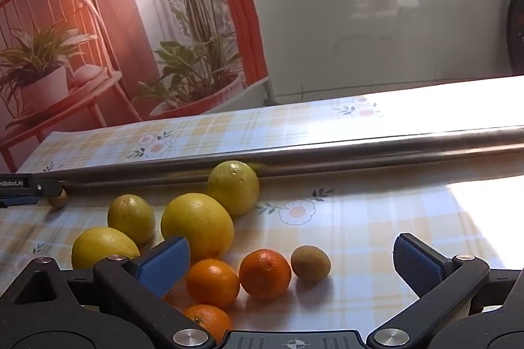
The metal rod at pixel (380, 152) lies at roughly 307 millimetres from the camera.
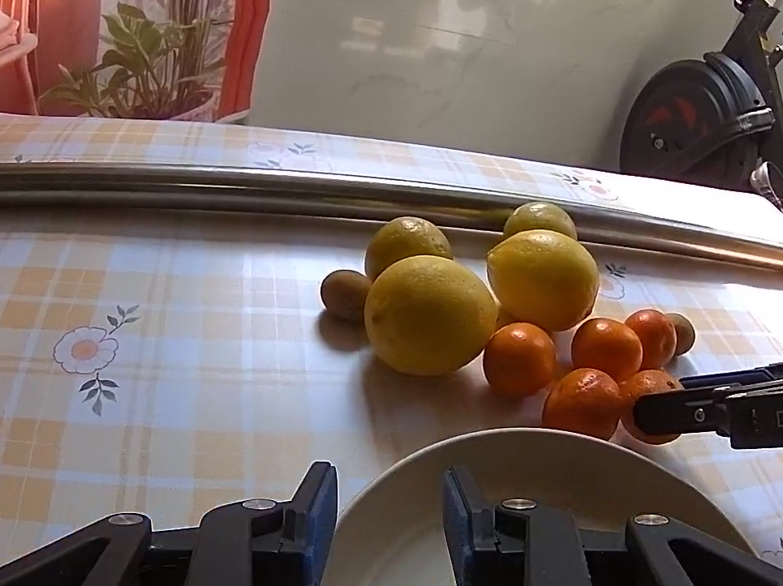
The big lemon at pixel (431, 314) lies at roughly 263 millimetres from the camera.
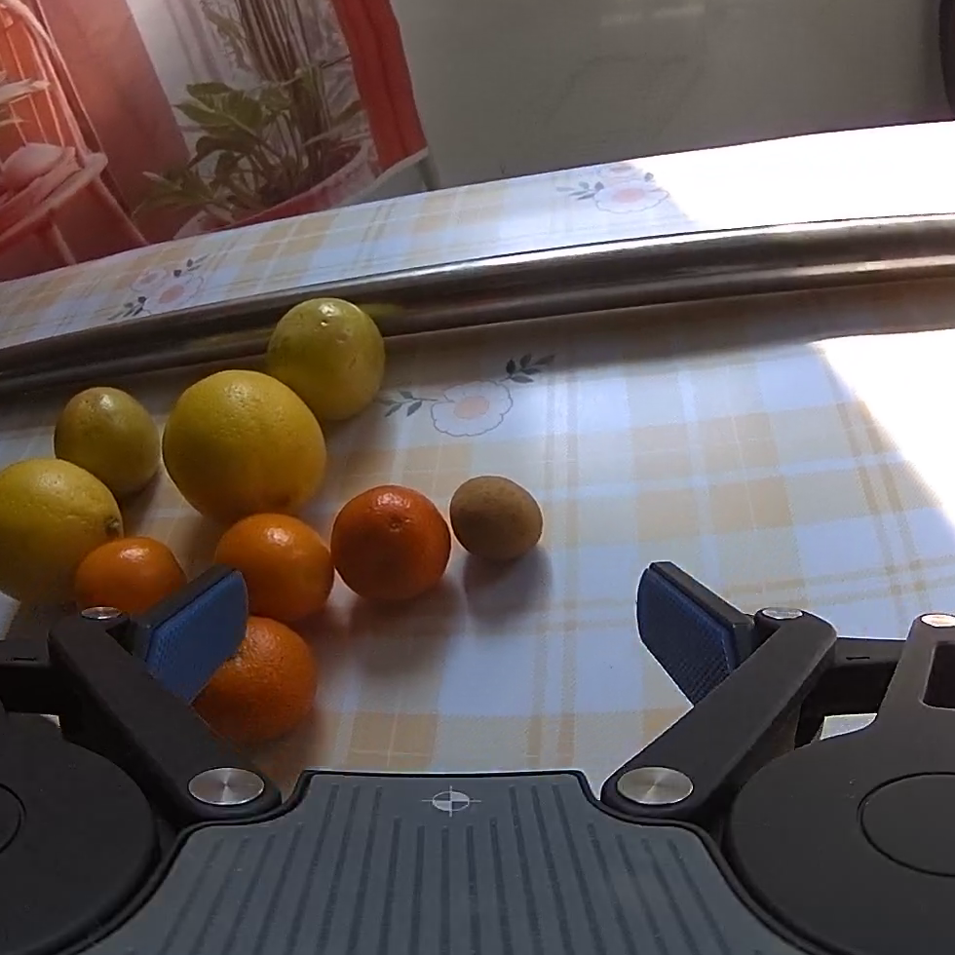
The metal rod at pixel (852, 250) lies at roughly 258 millimetres from the camera.
